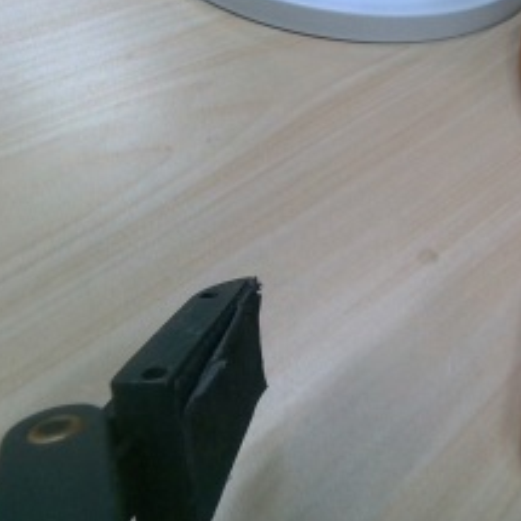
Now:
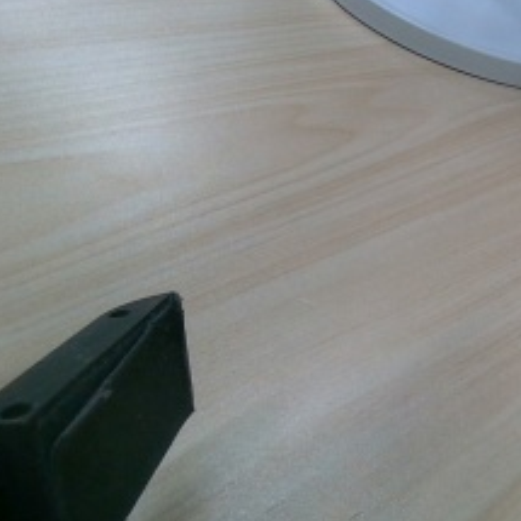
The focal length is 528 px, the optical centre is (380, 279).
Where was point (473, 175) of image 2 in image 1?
[319, 174]
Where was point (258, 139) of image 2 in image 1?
[54, 180]
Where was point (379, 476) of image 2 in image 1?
out of view
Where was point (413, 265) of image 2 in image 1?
hidden
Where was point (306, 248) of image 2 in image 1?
[102, 313]
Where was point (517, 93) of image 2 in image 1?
[386, 51]
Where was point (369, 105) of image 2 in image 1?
[197, 105]
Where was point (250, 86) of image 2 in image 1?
[51, 109]
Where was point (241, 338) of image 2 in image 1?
hidden
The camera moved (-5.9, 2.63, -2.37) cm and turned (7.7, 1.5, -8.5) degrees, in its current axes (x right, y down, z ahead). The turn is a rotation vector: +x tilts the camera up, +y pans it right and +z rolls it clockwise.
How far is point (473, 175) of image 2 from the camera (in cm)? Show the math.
Match in image 1: (319, 174)
Lens distortion: small
Without the rotation = (319, 174) rotated by (-7.7, -1.5, 8.5) degrees = (317, 237)
Shift in x = 317 - 473 = -156 px
Pixels from centre = 317 - 380 = -63 px
Depth = (focal length × move right - pixels from centre × move ahead) / shift = (528 × (-5.9) - (-63) × (-2.37)) / (-156) = (-3115.2 - 149.31) / (-156) = -3264.51 / (-156) = 20.9 cm
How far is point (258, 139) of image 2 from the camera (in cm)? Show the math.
Match in image 1: (54, 180)
Lens distortion: small
Without the rotation = (54, 180) rotated by (-7.7, -1.5, 8.5) degrees = (55, 203)
Shift in x = 55 - 258 = -203 px
Pixels from centre = 55 - 380 = -325 px
Depth = (focal length × move right - pixels from centre × move ahead) / shift = (528 × (-5.9) - (-325) × (-2.37)) / (-203) = (-3115.2 - 770.25) / (-203) = -3885.45 / (-203) = 19.1 cm
